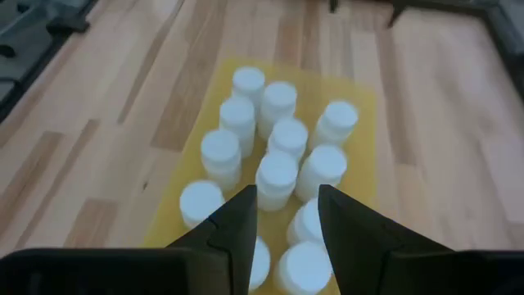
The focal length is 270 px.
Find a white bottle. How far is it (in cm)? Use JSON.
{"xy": [221, 146], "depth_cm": 25.2}
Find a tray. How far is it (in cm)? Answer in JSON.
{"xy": [319, 89], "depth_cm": 39.7}
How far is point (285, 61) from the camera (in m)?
0.423
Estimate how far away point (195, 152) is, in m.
0.327
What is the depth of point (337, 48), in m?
0.451
